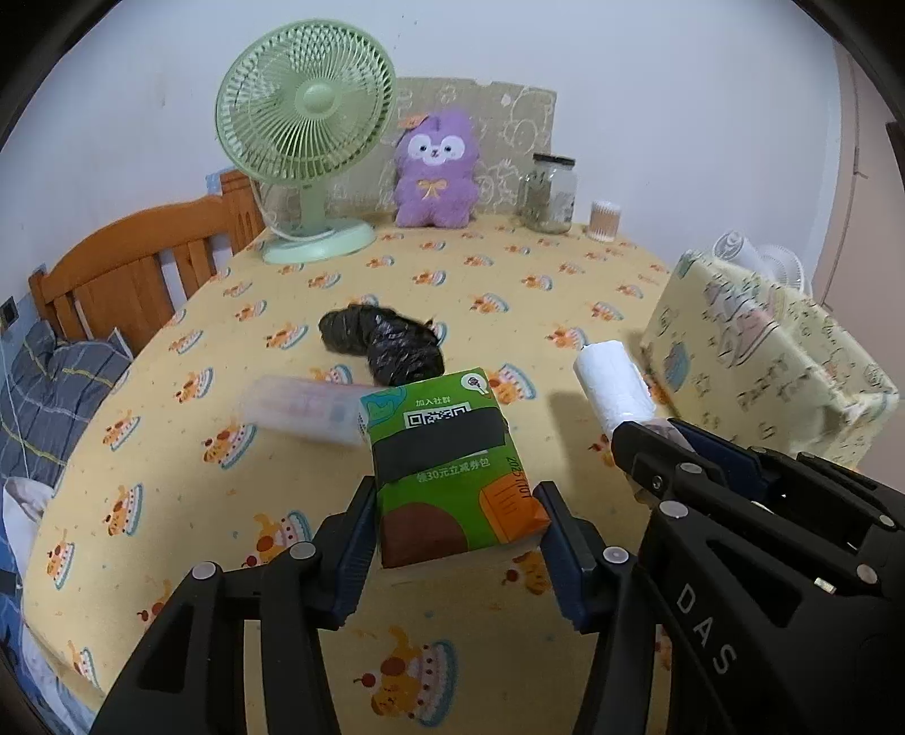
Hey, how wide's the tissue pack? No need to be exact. 0.05 m
